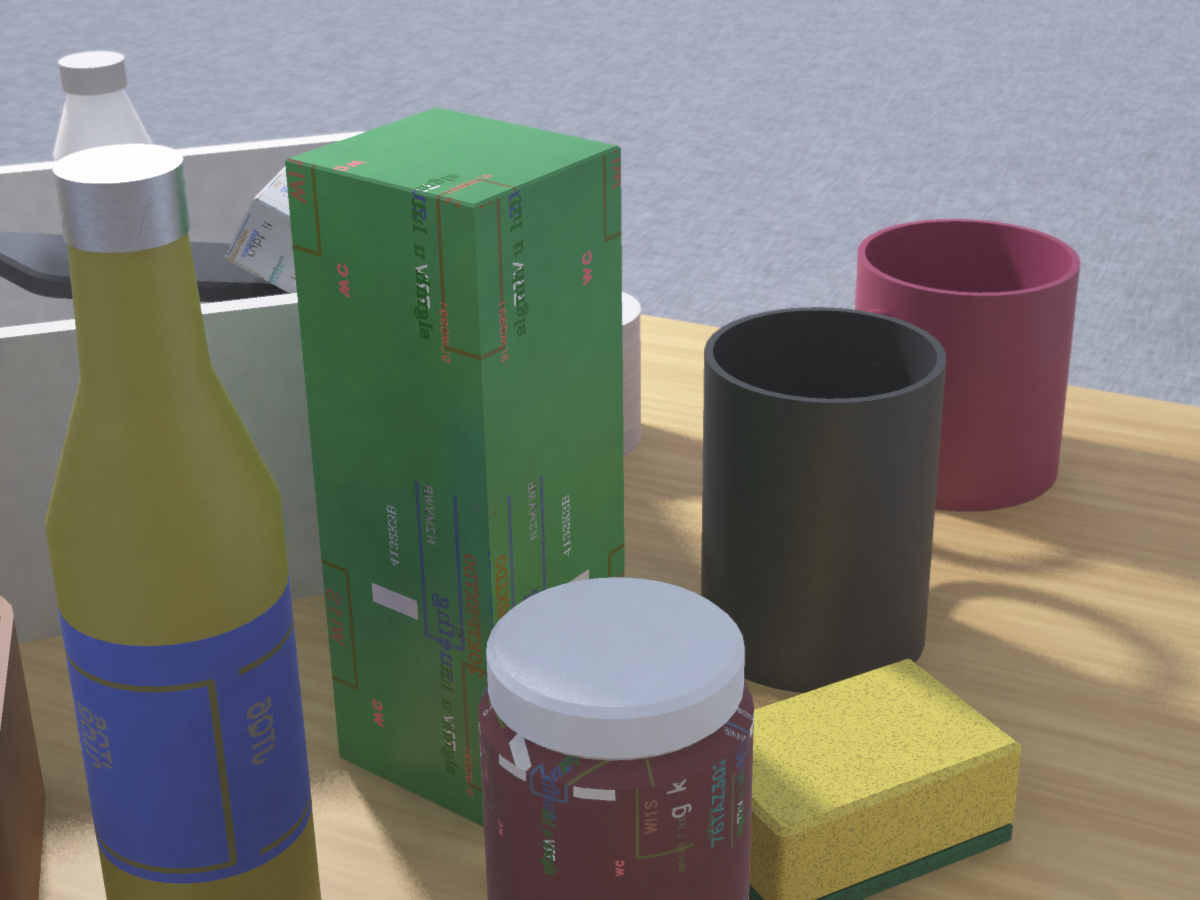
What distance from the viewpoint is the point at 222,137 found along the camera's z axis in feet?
12.095

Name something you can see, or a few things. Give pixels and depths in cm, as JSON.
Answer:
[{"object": "jar", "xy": [616, 747], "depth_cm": 43.4}]

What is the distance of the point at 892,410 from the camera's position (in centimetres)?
60.5

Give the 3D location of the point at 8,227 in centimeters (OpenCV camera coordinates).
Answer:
(-25.7, -9.7, 81.1)

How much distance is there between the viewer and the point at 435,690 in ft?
1.880

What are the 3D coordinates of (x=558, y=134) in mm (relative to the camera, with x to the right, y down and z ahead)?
(-12, -92, 544)

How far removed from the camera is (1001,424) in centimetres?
75.0

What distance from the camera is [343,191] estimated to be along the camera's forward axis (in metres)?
0.517

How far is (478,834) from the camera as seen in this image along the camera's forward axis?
581mm

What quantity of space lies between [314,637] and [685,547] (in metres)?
0.153

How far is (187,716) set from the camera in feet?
1.567

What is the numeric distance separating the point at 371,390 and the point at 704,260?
8.268 feet

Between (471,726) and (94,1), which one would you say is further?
(94,1)

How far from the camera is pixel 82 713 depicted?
490 mm

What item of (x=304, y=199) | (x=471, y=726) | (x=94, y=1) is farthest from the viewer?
(x=94, y=1)

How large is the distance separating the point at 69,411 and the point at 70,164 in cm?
22.6

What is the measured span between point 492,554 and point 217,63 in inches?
152.22

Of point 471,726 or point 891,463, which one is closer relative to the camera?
point 471,726
